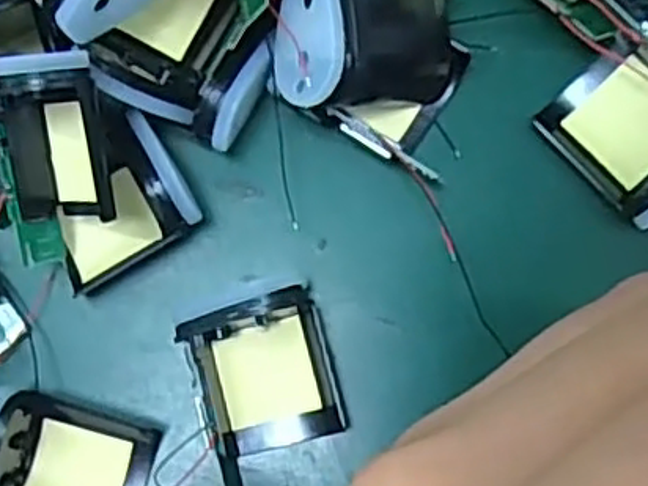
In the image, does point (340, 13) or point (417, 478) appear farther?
point (340, 13)

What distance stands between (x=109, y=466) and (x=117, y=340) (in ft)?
0.11

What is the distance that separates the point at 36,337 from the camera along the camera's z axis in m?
0.25

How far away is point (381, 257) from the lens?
0.26 m

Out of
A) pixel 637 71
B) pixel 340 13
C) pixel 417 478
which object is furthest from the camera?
pixel 637 71

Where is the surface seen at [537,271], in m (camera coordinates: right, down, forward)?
(0.060, 0.008, 0.267)

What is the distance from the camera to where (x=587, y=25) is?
24.1 centimetres

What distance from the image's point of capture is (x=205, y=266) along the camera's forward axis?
0.26 m

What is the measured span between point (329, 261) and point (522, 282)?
55 millimetres

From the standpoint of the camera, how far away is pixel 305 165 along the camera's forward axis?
0.26 metres

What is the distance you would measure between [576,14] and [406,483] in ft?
0.52

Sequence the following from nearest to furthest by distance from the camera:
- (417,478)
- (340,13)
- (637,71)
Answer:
(417,478)
(340,13)
(637,71)

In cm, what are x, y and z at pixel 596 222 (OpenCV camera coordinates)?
(7.6, -0.6, 26.6)

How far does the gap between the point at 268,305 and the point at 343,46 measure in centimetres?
6.6

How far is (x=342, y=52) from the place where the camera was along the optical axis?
22.4cm

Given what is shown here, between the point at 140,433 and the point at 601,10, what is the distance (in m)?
0.16

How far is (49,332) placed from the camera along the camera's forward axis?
0.25 meters

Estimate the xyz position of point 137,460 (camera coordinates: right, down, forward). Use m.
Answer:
(-0.049, 0.057, 0.244)

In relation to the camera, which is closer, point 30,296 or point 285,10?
point 285,10

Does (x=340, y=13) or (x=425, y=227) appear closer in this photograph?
(x=340, y=13)

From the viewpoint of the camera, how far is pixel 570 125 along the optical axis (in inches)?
9.95

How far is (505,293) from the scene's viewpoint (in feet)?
0.87

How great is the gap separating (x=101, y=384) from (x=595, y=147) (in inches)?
5.75
